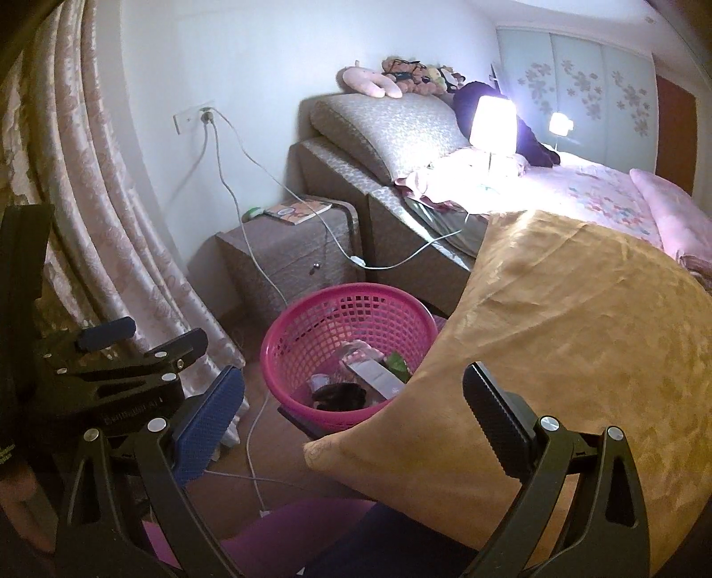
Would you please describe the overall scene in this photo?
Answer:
This is a bedroom with a bed covered in pink floral bedding, a large grey cushioned headrest and soft toys behind it. Patterned curtains hang on the left, and a glowing lamp lights the bed area. In the foreground, black gripper jaws are near a shiny golden-brown fabric item and a plastic basket holding a few items.
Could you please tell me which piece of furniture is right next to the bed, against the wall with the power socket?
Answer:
A small grey nightstand is next to the bed.
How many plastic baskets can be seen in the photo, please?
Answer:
There is one plastic basket.
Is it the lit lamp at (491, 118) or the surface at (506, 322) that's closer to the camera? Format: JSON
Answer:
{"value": "surface at (506, 322)"}
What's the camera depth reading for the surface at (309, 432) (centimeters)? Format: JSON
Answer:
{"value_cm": 41.3}
